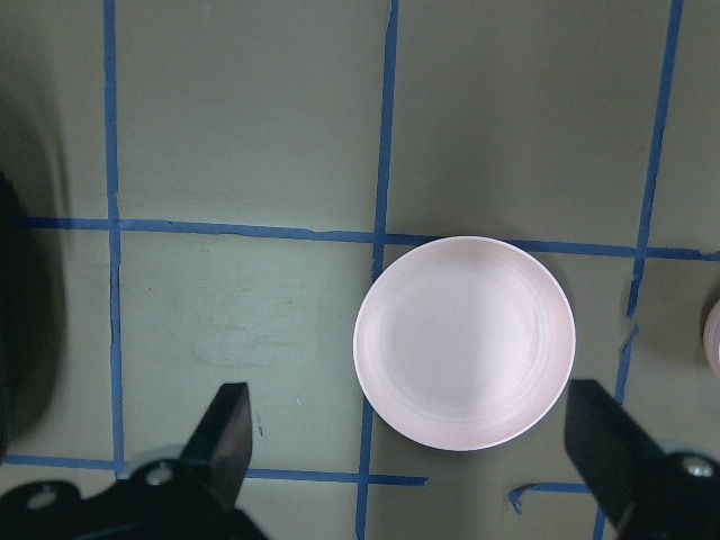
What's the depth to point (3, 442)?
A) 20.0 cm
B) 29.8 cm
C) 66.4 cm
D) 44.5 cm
D
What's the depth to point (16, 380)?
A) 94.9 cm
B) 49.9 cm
B
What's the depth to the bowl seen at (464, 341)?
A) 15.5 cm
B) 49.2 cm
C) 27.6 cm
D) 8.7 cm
B
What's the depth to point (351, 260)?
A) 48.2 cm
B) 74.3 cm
A
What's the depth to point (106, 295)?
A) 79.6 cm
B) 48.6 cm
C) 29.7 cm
B
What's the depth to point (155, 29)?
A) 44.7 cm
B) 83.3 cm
A
